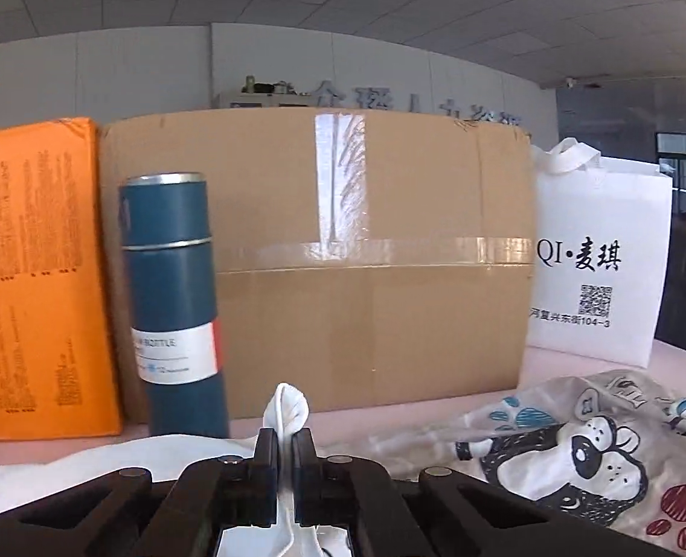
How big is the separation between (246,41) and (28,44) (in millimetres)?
1965

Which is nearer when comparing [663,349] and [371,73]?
[663,349]

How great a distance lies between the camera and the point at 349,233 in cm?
38.7

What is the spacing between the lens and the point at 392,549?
0.193 feet

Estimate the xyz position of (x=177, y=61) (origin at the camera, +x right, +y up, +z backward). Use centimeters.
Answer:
(-136.9, 195.5, -344.5)

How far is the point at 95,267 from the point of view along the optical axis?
32.3cm

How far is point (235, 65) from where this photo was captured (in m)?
3.611

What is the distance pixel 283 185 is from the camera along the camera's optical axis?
0.367 m

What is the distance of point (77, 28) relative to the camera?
9.623 ft

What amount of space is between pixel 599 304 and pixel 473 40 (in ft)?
14.401

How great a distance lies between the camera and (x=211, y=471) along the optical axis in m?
0.086

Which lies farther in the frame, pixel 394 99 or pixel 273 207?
pixel 394 99

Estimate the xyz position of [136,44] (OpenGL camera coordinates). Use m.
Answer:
(-1.693, 2.108, -3.261)

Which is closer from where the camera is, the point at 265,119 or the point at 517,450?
the point at 517,450

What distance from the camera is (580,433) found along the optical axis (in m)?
0.300

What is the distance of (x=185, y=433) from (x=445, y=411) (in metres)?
0.243

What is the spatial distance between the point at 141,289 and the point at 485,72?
5.452m
